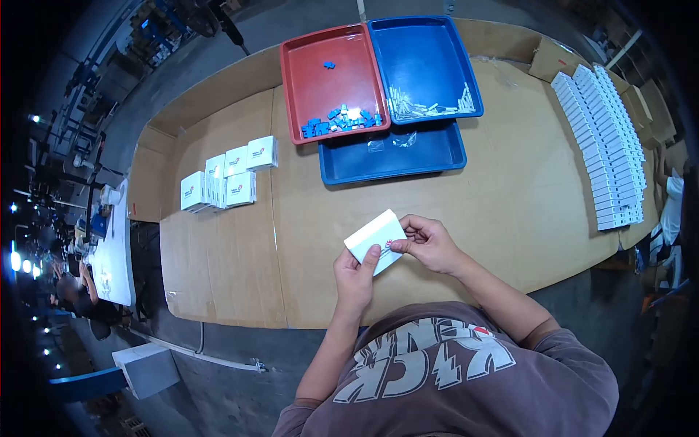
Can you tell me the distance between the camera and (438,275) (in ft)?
1.641

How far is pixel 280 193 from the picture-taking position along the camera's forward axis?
583 millimetres

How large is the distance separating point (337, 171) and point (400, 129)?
20.3cm

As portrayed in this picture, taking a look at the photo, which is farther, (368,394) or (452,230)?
(452,230)

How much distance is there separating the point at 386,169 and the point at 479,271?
311 millimetres

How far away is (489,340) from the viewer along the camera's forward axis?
24.8cm

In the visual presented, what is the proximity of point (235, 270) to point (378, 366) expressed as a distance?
0.500 meters

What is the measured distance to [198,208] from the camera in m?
0.486

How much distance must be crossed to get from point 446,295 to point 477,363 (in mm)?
289

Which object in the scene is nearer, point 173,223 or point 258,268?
point 258,268

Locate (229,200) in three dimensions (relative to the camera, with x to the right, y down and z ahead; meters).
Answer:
(-0.355, -0.069, 0.560)

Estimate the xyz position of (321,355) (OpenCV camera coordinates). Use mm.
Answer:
(-63, 243, 363)

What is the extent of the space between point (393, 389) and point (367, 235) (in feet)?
0.725

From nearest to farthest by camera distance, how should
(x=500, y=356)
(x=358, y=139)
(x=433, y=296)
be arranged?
(x=500, y=356), (x=433, y=296), (x=358, y=139)

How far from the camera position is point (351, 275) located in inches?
13.90

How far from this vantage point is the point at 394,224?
335 millimetres

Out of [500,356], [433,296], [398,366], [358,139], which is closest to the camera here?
[500,356]

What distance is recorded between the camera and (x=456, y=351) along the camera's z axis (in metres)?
0.248

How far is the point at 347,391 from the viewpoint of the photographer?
241mm

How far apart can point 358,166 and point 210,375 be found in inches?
83.65

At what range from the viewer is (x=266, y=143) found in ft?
1.826

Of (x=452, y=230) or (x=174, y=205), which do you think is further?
(x=174, y=205)

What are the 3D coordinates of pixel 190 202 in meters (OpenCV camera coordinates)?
(-0.426, -0.058, 0.464)
